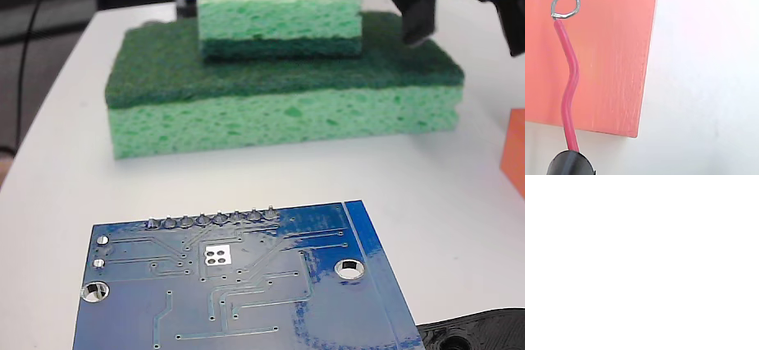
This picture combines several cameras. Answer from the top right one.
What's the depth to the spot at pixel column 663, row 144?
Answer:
20.2 cm
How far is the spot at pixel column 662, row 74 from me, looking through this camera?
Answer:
20.4 cm
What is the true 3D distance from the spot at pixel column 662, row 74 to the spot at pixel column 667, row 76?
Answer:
0.2 cm
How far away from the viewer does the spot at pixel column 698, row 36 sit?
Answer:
20.7 cm
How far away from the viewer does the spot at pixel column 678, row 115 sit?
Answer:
20.3 cm
